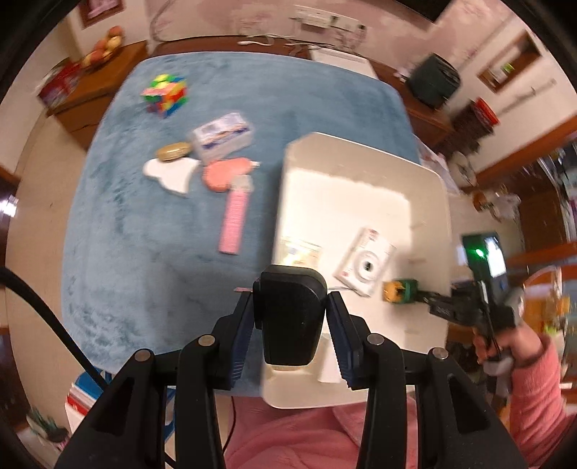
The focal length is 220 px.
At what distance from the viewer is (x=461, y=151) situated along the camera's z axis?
3.736 feet

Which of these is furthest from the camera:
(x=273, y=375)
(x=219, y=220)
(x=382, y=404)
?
(x=219, y=220)

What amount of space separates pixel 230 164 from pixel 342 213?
0.577ft

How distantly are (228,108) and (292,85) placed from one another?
5.50 inches

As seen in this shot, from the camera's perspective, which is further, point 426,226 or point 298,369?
point 426,226

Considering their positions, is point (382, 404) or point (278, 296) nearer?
point (382, 404)

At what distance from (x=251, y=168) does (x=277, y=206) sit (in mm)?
65

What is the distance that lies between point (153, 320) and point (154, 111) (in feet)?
1.131

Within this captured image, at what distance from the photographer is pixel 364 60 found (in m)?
0.815

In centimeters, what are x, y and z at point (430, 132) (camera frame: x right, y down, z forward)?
(84.3, -64.8, 100.6)

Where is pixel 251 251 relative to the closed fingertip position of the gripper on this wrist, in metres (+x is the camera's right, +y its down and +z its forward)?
(-0.048, -0.021, 0.155)

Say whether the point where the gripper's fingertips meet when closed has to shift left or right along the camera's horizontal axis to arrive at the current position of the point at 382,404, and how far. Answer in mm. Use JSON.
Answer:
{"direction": "right", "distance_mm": 26}

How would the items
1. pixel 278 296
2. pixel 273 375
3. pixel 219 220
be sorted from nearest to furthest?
pixel 278 296 → pixel 273 375 → pixel 219 220

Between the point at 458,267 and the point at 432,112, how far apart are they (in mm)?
1007

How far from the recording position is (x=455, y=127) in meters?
0.956

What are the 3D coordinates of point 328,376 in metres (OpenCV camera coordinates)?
(0.046, 0.159, 0.223)

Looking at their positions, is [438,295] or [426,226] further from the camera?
[426,226]

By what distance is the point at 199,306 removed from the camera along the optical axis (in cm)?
26.0

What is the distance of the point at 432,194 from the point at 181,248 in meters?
0.377

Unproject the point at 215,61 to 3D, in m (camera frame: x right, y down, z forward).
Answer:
(-0.158, -0.384, 0.339)

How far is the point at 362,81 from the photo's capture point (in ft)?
1.321

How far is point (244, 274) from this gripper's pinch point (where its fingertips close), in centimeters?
15.9

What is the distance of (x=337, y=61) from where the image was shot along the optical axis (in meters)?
0.768

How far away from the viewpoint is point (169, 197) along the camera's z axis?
27.7 cm

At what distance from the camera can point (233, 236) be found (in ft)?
0.864

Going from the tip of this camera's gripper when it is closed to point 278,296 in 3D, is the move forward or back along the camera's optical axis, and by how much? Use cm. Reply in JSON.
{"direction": "back", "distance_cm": 2.0}

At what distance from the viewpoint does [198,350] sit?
0.218ft
